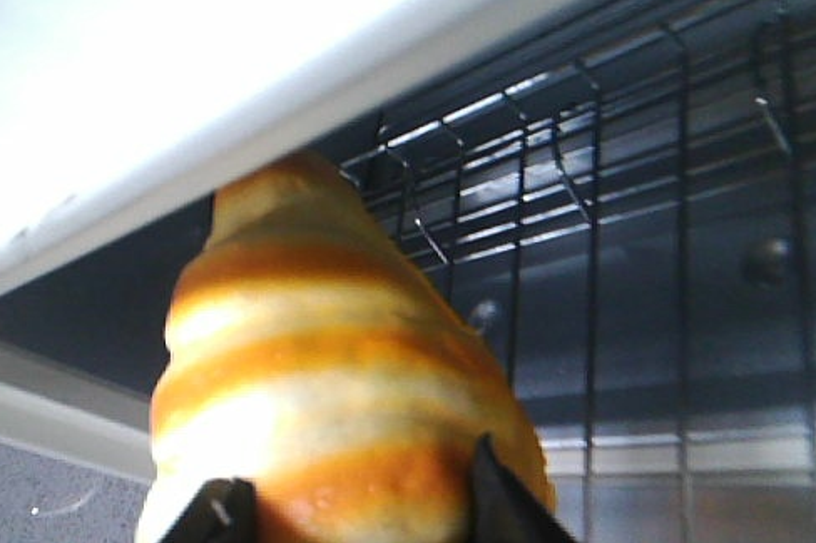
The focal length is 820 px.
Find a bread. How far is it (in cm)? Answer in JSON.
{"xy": [326, 381], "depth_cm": 10.4}
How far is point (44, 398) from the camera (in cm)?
26.2
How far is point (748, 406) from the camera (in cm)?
20.3
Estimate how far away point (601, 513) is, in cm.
22.1
